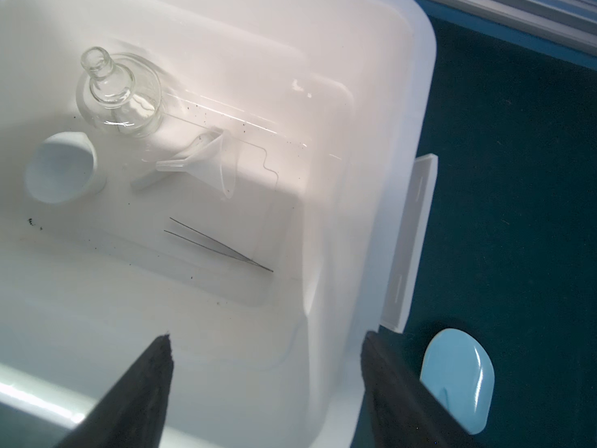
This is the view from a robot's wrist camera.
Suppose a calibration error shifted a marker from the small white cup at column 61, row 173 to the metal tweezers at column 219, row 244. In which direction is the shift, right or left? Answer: right
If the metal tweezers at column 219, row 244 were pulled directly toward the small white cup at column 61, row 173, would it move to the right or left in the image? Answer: left
